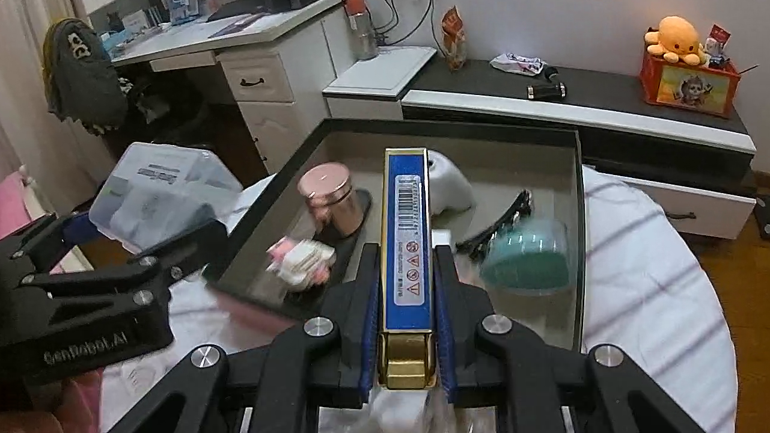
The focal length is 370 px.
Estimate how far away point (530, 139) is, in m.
0.352
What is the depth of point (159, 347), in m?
0.090
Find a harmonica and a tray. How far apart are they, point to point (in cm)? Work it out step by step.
Harmonica: pixel (405, 358), depth: about 8.7 cm
Tray: pixel (502, 160), depth: about 37.3 cm
Offset in the image plane: about 11.4 cm
Depth offset = 37.3 - 8.7 = 28.6 cm
Distance = sqrt(offset in the image plane^2 + depth offset^2) = sqrt(11.4^2 + 28.6^2) = 30.8 cm
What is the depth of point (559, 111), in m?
1.023
